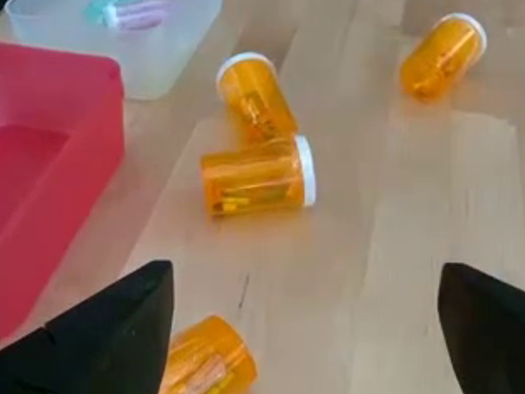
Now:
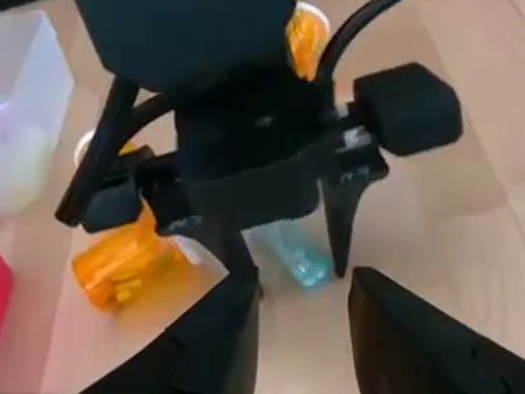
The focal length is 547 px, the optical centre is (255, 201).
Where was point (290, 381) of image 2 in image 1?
[363, 336]
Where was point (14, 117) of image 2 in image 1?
[175, 13]
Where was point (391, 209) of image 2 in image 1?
[496, 228]
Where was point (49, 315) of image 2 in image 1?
[151, 198]
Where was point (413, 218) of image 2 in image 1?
[515, 243]
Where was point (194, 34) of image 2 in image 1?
moved
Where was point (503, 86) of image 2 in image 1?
out of view
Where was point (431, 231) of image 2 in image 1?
out of view
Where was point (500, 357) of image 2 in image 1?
on the gripper
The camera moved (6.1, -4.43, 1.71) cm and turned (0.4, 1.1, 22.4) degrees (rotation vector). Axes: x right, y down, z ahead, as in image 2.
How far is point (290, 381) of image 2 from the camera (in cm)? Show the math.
In image 1: (363, 336)
Lens distortion: small
With the camera's turn undone = (363, 336) rotated by (-0.4, -1.1, -22.4) degrees = (396, 290)
Disparity in x = 396 − 290 = 106 px
Pixels from centre = 396 − 255 = 141 px
Depth = (focal length × move right − pixels from centre × move ahead) / disparity = (547 × 6.1 − 141 × 1.71) / 106 = (3336.7 − 241.11) / 106 = 3095.59 / 106 = 29.2 cm
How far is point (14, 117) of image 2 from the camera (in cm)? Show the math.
In image 1: (175, 13)
Lens distortion: small
With the camera's turn undone = (175, 13) rotated by (-0.4, -1.1, -22.4) degrees = (100, 63)
Disparity in x = 100 − 14 = 86 px
Pixels from centre = 100 − 255 = -155 px
Depth = (focal length × move right − pixels from centre × move ahead) / disparity = (547 × 6.1 − (-155) × 1.71) / 86 = (3336.7 − (-265.05)) / 86 = 3601.75 / 86 = 41.9 cm
